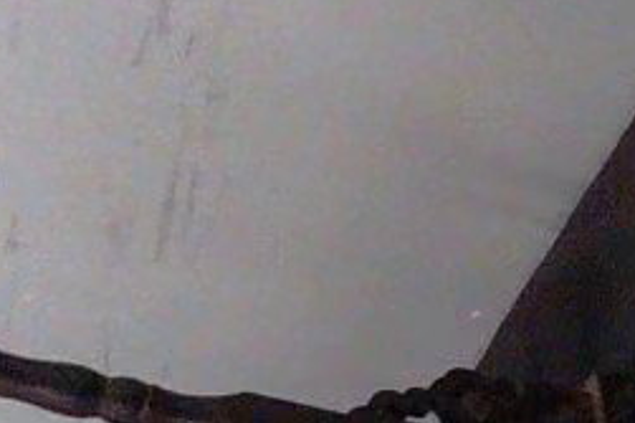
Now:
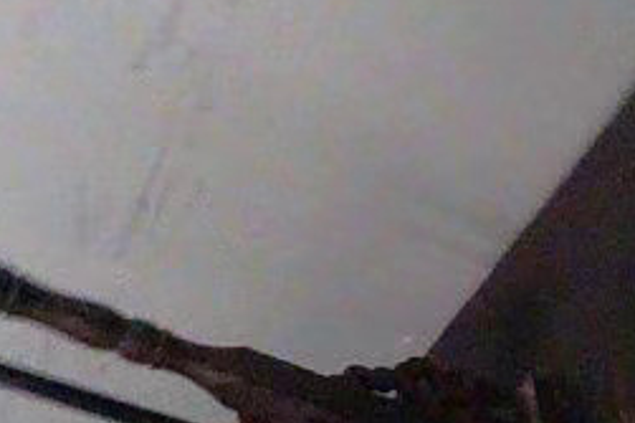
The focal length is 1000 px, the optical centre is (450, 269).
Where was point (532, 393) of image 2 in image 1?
[597, 395]
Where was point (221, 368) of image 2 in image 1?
[220, 422]
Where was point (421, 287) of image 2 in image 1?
[482, 259]
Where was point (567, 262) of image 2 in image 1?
[634, 228]
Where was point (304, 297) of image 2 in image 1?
[357, 282]
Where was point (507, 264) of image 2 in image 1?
[571, 229]
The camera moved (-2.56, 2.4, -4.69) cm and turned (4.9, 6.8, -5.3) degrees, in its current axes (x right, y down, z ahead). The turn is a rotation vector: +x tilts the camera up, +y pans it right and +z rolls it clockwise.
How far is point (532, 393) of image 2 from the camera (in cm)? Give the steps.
Same point in image 1: (597, 395)
Lens distortion: small
Without the rotation = (597, 395) rotated by (-4.9, -6.8, 5.3) degrees = (462, 489)
Parallax in y = 489 - 393 = 96 px
Pixels from centre = 489 - 269 = 220 px
Depth = (focal length * move down - pixels from centre * move ahead) / parallax = (1000 * 2.4 - 220 * (-4.69)) / 96 = (2400 - (-1031.8)) / 96 = 3431.8 / 96 = 35.7 cm
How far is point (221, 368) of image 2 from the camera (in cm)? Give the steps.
Same point in image 1: (220, 422)
Lens distortion: small
Without the rotation = (220, 422) rotated by (-4.9, -6.8, 5.3) degrees = (68, 489)
Parallax in x = 68 - 221 = -153 px
Pixels from centre = 68 - 450 = -382 px
Depth = (focal length * move right - pixels from centre * move ahead) / parallax = (1000 * (-2.56) - (-382) * (-4.69)) / (-153) = (-2560 - 1791.58) / (-153) = -4351.58 / (-153) = 28.4 cm
